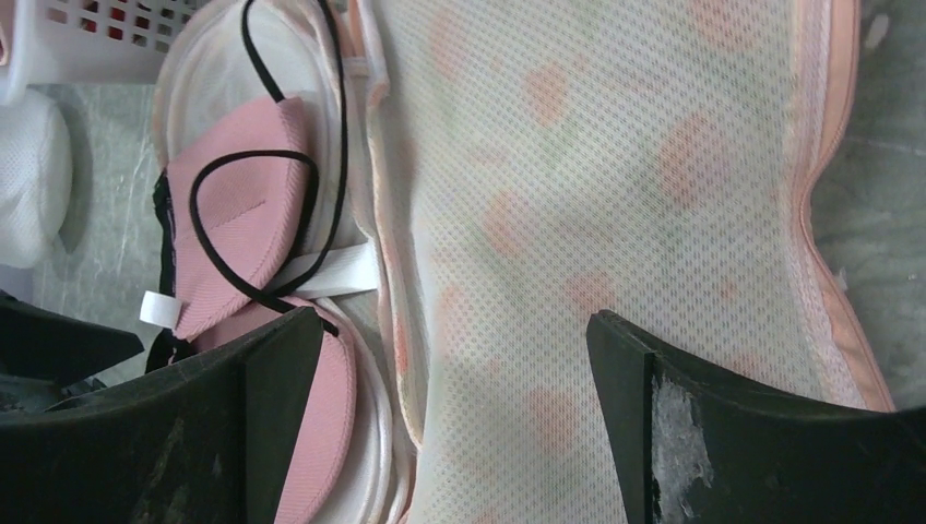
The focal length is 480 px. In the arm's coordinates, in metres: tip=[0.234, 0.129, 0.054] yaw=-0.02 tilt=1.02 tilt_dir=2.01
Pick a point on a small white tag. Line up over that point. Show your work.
Small white tag: pixel (158, 313)
Spot straight below the gripper: (508, 310)
Offset right in the picture ≈ -0.177 m
Offset up in the picture ≈ -0.010 m
Picture right, in the arm's axes = (cos(yaw), sin(yaw)) = (cos(-0.02), sin(-0.02)) = (1.000, -0.020)
Picture up, in the arm's axes = (-sin(yaw), cos(yaw)) = (0.020, 1.000)
Move = offset right · picture right + offset up · picture up = -0.177 · (1.000, -0.020) + (-0.010) · (0.020, 1.000) = (-0.177, -0.006) m
New position = tip + move = (0.234, 0.129) + (-0.177, -0.006) = (0.057, 0.123) m
Length of the move = √((-0.177)² + (-0.006)²) = 0.177 m
Lined up before the move (within 0.02 m)? 0.177 ≥ 0.02, so no
